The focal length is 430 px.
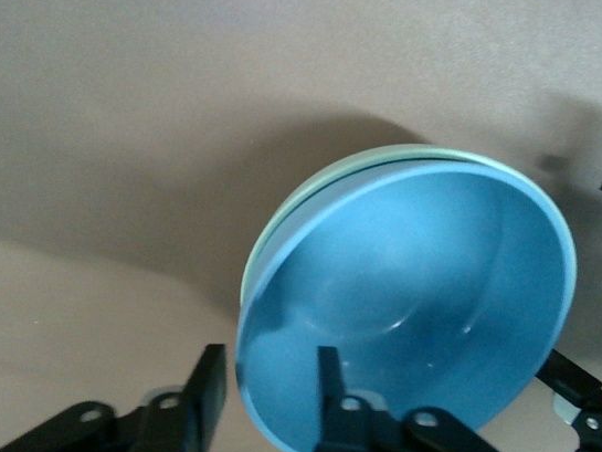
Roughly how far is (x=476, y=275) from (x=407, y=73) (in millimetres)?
93

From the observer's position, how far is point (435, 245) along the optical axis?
0.628 feet

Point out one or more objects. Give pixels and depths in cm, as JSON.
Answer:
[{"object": "blue bowl", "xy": [425, 285], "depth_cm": 20.2}]

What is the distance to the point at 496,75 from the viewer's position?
0.18 metres

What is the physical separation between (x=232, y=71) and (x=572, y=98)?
0.15 meters

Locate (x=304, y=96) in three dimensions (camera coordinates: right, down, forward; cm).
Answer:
(0.1, -5.7, 18.7)

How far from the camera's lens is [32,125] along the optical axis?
0.19 meters

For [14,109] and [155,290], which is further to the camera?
[155,290]

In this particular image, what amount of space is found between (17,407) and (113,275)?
0.13 metres

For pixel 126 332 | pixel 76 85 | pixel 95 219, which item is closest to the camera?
pixel 76 85

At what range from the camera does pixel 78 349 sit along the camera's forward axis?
0.828ft

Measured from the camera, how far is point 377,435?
0.11 meters

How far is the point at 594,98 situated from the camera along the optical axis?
188mm

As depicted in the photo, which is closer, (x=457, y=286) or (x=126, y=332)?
(x=457, y=286)

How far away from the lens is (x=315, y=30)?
175 millimetres

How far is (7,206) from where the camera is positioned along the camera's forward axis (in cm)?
21.1

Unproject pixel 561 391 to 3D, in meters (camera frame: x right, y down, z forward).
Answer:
(0.119, 0.076, 0.195)

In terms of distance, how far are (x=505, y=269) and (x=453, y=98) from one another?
7.7cm
